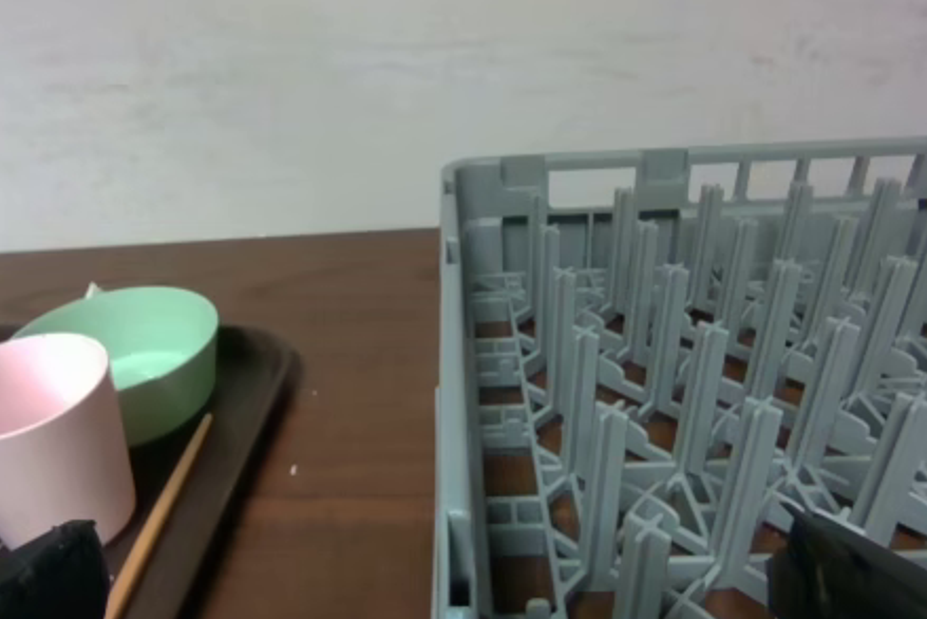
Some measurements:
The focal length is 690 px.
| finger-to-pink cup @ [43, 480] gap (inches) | 9.2 |
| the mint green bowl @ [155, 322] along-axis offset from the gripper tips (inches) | 12.7 |
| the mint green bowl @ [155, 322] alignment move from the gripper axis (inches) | 6.9 to the left, then 4.2 down |
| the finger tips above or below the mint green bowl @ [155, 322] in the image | below |
